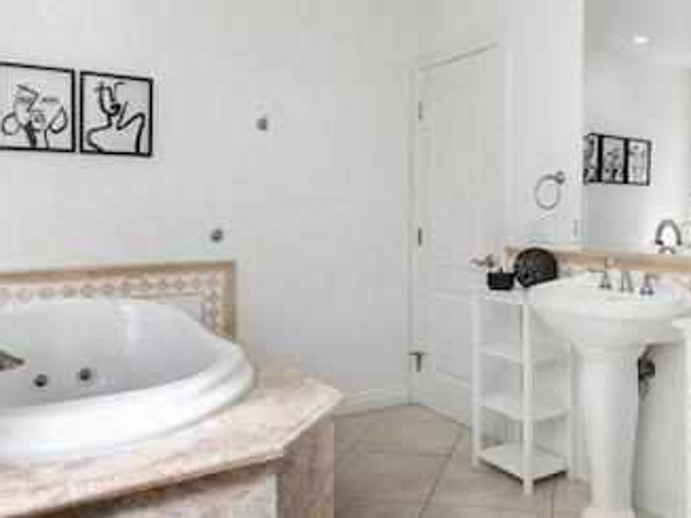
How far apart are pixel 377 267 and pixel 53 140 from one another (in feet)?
5.43

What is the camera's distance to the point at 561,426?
8.35 feet

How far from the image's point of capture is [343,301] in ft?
11.3

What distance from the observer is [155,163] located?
3.02m

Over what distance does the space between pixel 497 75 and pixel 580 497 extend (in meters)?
1.93

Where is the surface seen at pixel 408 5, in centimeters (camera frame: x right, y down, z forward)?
(39, -151, 345)

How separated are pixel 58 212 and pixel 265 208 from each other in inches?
34.7

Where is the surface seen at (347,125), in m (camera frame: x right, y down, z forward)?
(0.03, -0.75, 3.38)

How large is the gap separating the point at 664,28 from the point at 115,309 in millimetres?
2375

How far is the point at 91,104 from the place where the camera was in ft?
9.48

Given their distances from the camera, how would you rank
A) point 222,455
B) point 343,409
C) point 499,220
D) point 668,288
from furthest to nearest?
point 343,409
point 499,220
point 668,288
point 222,455

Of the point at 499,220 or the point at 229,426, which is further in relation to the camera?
the point at 499,220

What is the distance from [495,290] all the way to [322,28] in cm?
175

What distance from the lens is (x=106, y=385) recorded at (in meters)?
2.61

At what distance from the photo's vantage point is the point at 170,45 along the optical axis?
3.00 m

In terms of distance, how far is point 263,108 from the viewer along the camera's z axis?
3.19 m

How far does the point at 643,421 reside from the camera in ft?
7.06

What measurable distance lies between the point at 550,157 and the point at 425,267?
1.15 metres

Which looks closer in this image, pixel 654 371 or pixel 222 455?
pixel 222 455

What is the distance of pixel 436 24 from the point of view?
10.7 feet

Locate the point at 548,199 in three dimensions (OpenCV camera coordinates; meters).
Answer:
(0.91, -0.27, 2.54)

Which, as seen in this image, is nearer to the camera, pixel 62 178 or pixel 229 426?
pixel 229 426

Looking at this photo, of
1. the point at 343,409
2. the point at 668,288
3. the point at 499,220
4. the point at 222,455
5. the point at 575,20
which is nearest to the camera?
the point at 222,455
